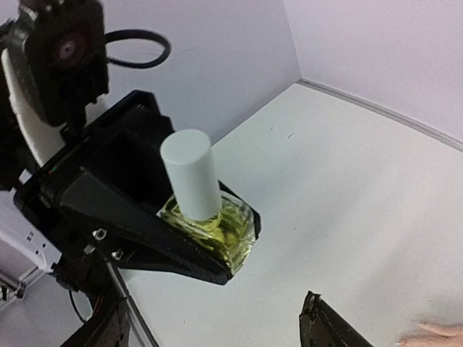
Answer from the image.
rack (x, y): Rack not found.
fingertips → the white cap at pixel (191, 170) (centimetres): 5
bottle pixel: (215, 227)
